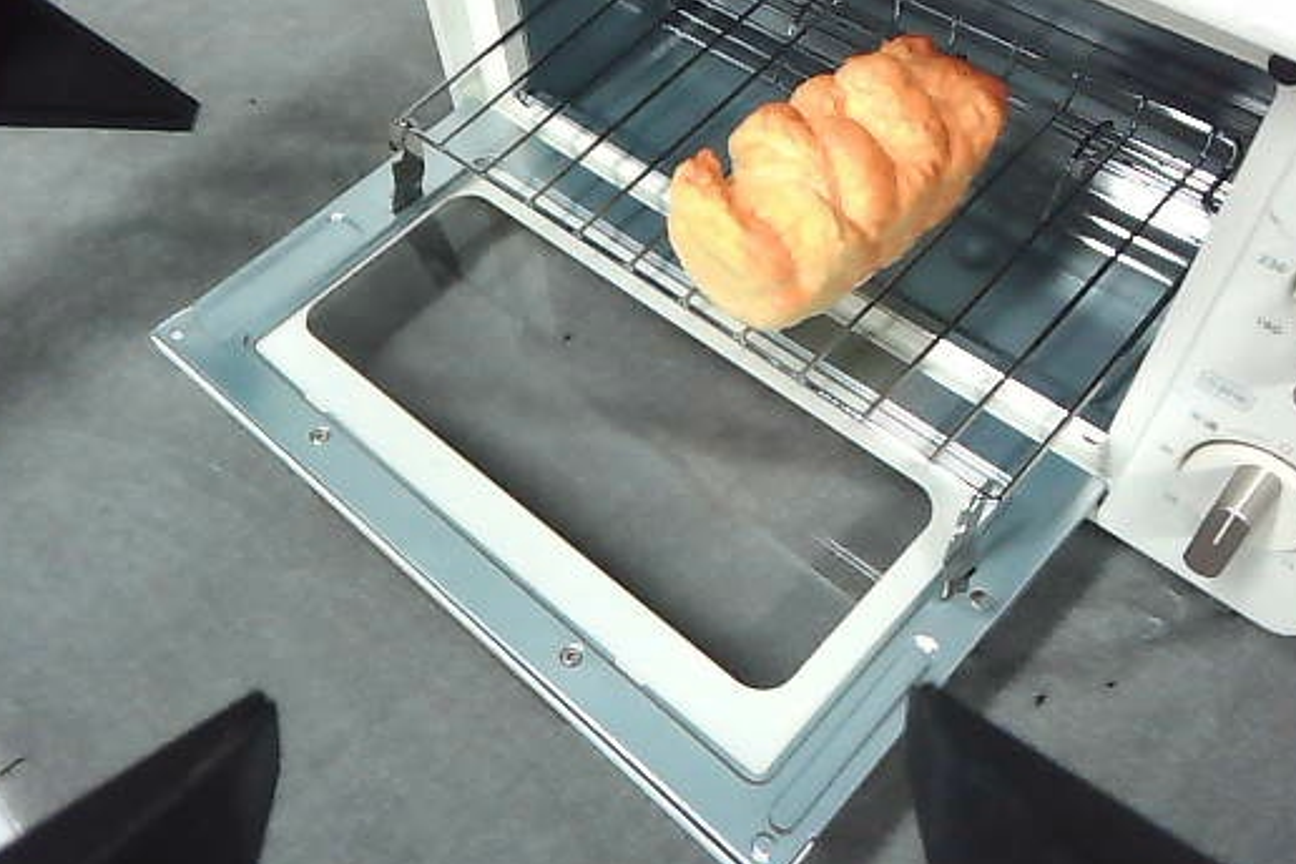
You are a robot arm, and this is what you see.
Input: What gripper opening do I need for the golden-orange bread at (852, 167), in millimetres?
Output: Approximately 55 mm.
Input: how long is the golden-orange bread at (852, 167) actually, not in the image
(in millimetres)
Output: Approximately 105 mm.
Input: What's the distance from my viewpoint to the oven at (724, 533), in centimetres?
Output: Approximately 40.1 cm.
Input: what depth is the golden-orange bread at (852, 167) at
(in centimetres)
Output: Approximately 31.8 cm.
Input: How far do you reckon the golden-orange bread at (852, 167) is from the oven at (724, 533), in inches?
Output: Approximately 5.5 in.
